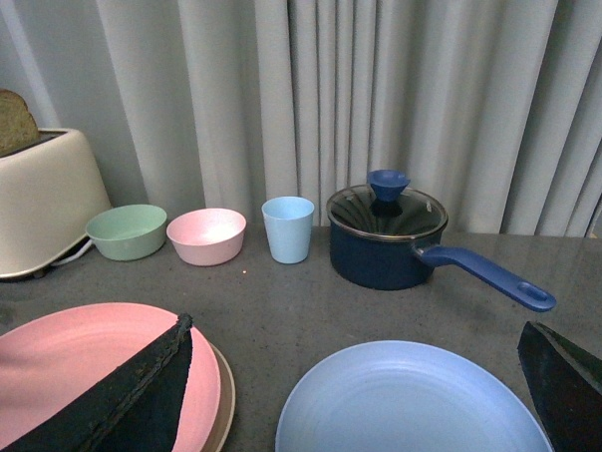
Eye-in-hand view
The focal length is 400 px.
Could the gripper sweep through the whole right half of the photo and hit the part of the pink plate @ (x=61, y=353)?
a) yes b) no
b) no
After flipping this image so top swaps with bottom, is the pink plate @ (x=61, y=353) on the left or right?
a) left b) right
a) left
